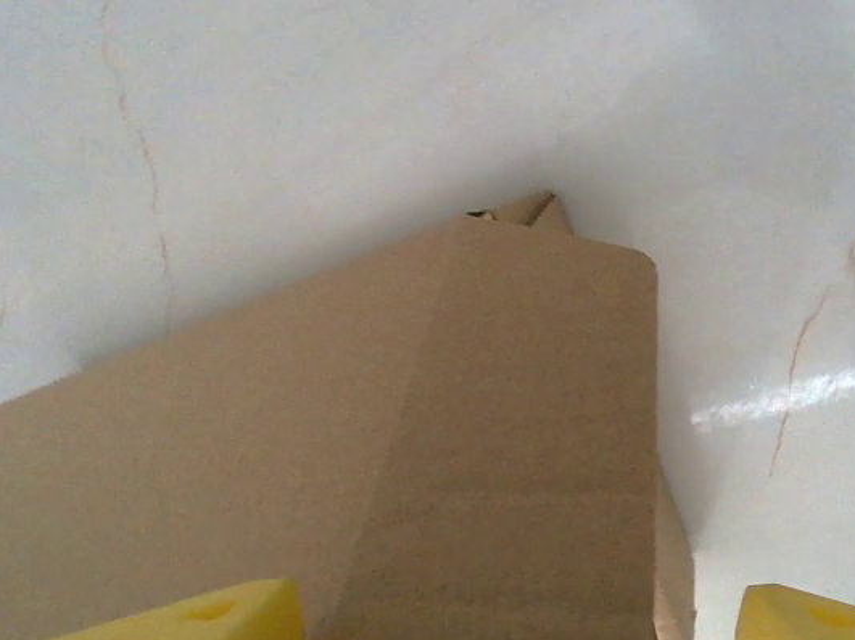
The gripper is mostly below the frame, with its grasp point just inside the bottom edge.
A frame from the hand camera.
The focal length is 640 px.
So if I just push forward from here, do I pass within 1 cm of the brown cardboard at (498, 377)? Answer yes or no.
no
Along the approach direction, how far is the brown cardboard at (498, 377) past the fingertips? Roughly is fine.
0.04 m
